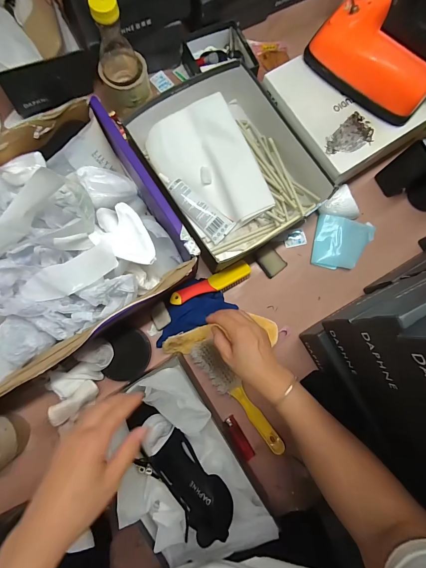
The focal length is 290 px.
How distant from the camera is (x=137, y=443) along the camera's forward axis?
0.304 metres

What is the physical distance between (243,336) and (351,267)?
304mm

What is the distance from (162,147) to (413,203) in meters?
0.525

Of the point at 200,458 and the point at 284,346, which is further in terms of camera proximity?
the point at 284,346

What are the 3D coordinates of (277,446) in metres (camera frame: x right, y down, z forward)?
(0.111, 0.279, 0.497)

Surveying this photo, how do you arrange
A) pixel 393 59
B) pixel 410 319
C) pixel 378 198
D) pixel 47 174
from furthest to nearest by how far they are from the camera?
pixel 378 198 > pixel 393 59 > pixel 47 174 > pixel 410 319

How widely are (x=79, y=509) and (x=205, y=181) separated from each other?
508mm

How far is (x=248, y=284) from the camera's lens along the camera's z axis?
56.4 centimetres

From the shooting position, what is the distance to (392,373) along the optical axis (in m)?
0.333

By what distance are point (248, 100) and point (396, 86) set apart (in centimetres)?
26.5

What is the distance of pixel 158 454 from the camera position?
0.468 metres

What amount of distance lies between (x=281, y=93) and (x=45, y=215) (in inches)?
17.33

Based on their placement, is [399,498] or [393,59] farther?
[393,59]

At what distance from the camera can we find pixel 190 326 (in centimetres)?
51.0

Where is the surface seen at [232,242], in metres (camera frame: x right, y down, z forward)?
(0.037, -0.081, 0.565)

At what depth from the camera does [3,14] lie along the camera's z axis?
1.710 feet

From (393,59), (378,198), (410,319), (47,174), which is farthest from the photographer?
(378,198)

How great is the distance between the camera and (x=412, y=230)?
2.036 ft

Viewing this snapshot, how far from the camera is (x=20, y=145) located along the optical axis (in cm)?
44.6

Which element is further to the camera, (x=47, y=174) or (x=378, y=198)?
(x=378, y=198)

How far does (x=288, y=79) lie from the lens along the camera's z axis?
19.81 inches

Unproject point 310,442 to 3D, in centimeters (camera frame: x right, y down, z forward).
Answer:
(11.8, 19.1, 35.0)

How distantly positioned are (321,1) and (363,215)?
0.506m
